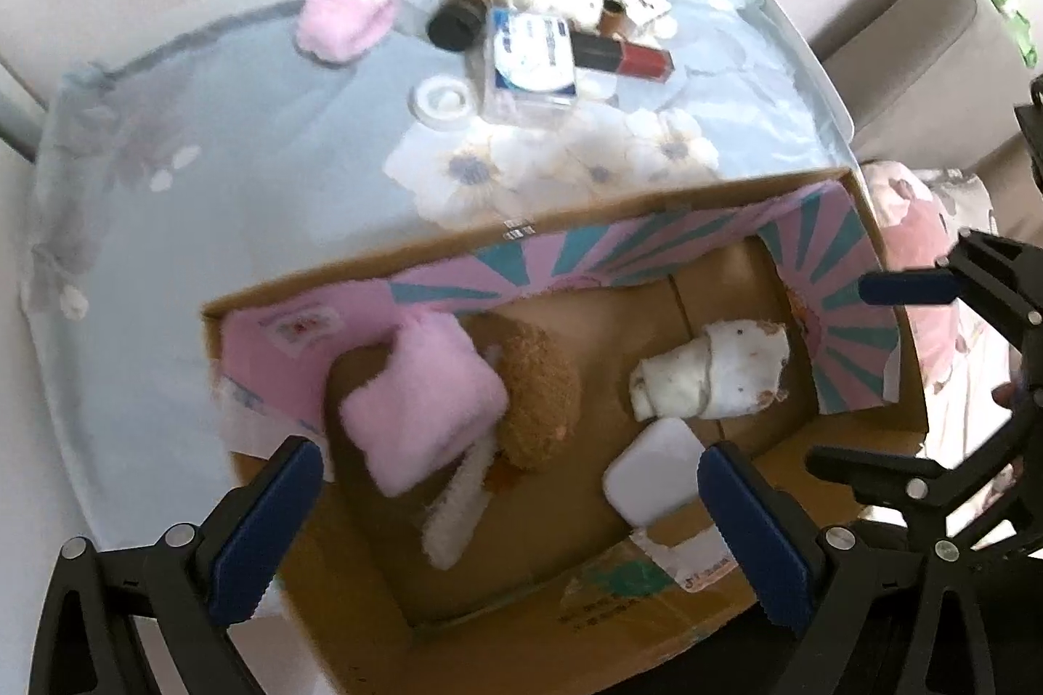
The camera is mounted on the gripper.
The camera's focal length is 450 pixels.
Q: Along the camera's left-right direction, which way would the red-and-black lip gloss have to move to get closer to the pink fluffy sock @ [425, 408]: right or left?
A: Left
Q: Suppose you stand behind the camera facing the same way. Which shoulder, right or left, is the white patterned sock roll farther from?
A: Left
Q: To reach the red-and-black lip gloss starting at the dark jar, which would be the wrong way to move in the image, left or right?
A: Left
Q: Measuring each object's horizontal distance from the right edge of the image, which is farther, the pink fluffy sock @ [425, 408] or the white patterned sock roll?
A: The pink fluffy sock
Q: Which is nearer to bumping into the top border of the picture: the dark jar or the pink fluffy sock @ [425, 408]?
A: The dark jar
